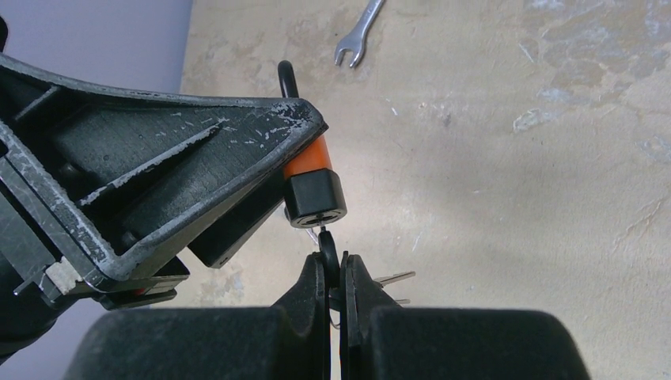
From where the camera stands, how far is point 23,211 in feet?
0.34

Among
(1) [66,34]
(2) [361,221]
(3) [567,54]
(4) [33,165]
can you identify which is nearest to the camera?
(4) [33,165]

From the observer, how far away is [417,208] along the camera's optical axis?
300mm

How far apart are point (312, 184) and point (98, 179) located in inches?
2.76

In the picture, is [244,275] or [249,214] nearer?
[249,214]

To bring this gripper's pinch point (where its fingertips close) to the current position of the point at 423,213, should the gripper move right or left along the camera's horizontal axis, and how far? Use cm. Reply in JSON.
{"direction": "right", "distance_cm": 7.2}

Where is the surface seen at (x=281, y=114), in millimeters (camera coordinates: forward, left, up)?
(124, 22, 29)

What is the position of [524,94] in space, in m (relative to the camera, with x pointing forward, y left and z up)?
(0.254, -0.136, 0.075)

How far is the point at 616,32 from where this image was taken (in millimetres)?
223

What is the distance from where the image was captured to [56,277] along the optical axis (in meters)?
0.09

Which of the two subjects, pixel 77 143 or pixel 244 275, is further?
pixel 244 275

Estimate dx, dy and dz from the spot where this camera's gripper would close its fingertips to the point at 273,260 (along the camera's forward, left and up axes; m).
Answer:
(0.260, 0.079, -0.051)

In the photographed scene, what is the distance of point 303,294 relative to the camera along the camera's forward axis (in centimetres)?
9.4

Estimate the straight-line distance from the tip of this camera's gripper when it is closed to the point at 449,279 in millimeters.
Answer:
165

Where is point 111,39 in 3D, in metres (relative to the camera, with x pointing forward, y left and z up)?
(0.513, 0.348, 0.235)

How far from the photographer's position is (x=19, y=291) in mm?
98

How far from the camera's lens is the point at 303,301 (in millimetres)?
88

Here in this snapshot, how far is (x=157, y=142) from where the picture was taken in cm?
11.6

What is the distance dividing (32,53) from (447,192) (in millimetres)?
555

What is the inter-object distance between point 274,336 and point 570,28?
0.29 meters

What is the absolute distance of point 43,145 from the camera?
107 mm

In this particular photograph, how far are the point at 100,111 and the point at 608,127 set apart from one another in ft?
0.91

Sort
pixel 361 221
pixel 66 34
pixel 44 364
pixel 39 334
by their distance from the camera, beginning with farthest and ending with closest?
pixel 44 364, pixel 66 34, pixel 361 221, pixel 39 334

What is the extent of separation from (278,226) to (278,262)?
4.1 cm

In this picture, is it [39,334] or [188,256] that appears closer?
[39,334]

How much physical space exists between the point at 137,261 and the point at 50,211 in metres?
0.03

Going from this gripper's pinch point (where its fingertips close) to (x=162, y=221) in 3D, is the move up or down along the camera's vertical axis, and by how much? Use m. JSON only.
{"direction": "up", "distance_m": 0.018}
